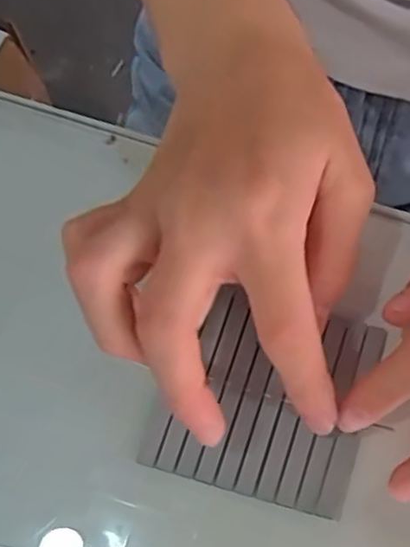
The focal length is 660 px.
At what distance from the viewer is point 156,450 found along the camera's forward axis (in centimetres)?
25.2

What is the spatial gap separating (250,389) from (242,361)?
0.038 feet

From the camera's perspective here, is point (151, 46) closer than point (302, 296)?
No

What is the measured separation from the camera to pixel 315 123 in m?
0.239

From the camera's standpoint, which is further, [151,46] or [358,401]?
[151,46]

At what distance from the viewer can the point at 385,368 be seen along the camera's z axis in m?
0.225

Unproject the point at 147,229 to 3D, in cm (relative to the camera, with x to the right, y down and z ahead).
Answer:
(-1.8, -1.3, 22.7)

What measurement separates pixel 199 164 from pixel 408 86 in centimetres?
17.1

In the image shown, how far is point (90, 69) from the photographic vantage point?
1336 mm

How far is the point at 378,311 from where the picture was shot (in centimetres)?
26.5

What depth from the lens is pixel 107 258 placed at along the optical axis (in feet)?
0.717

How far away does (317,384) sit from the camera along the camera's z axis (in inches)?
8.78

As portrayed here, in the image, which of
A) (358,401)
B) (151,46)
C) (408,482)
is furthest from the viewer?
(151,46)

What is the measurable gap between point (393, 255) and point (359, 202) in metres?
0.042

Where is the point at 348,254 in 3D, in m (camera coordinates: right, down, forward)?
(0.052, -0.006, 0.240)

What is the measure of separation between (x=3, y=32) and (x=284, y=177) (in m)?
0.892

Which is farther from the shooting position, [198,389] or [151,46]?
[151,46]

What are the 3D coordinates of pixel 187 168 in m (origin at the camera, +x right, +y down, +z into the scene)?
(-0.005, -0.034, 0.235)

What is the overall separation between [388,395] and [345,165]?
8.2 cm

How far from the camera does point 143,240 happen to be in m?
0.225

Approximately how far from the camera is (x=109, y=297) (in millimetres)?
217

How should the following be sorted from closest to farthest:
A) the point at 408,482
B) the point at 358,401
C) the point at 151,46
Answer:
the point at 408,482 → the point at 358,401 → the point at 151,46

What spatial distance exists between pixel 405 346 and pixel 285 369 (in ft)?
0.142
